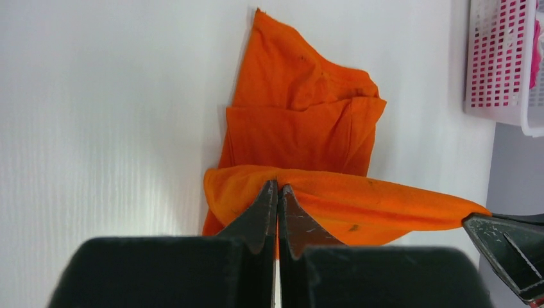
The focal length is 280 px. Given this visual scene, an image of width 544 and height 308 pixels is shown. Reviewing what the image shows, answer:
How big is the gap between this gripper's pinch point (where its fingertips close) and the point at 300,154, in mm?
185

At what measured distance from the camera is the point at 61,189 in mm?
220

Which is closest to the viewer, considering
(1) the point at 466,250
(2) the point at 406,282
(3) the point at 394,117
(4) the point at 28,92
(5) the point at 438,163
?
(2) the point at 406,282

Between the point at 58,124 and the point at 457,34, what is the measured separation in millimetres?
612

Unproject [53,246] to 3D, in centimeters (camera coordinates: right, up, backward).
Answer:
(-17.9, -7.4, -22.0)

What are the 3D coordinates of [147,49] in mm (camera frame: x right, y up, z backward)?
(-114, 93, -243)

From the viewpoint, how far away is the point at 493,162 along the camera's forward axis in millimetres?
632

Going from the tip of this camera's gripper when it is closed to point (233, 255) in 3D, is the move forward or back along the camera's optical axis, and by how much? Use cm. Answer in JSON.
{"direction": "back", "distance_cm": 11.4}

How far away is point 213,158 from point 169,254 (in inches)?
10.06

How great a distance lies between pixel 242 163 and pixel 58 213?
0.530 feet

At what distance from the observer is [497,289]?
0.663m

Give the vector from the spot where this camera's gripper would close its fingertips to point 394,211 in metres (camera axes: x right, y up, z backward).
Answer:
(0.088, -0.023, -0.055)

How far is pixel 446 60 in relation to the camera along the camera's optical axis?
493 millimetres

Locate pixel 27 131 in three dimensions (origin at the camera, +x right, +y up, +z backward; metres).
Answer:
(-0.187, 0.017, -0.206)

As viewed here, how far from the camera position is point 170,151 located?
0.855 feet

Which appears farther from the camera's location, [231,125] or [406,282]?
[231,125]

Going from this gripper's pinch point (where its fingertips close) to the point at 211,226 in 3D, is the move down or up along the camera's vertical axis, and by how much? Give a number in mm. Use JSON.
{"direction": "down", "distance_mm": 54}

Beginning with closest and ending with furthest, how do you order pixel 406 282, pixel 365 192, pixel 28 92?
pixel 406 282 → pixel 365 192 → pixel 28 92

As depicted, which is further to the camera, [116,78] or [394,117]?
[394,117]

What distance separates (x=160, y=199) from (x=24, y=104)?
12.5cm

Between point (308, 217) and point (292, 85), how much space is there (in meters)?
0.241

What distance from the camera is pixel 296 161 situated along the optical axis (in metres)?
0.329

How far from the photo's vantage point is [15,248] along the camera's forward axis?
0.208m

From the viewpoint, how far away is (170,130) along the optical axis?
259 millimetres

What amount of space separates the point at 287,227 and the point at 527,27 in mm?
551

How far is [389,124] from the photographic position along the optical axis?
16.70 inches
